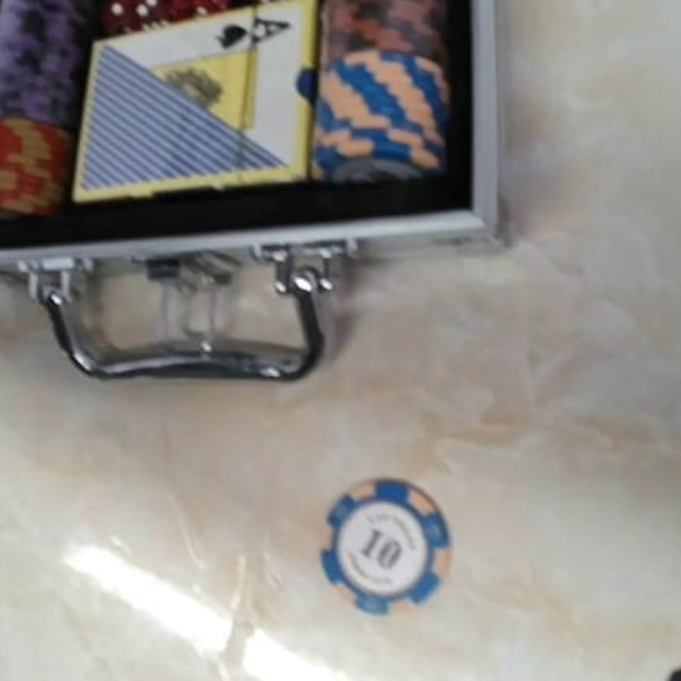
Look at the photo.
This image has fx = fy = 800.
Question: What width must the gripper clear to close on the blue chip at pixel (386, 553)?
Answer: About 40 millimetres

Question: Can you measure the blue chip at pixel (386, 553) to the case at pixel (188, 239)?
Answer: About 113 millimetres

Question: Looking at this photo, what's the depth of the blue chip at pixel (386, 553)?
Answer: About 234 millimetres

Question: From this vantage point, how far off is the case at pixel (188, 239)?
Answer: About 243 millimetres

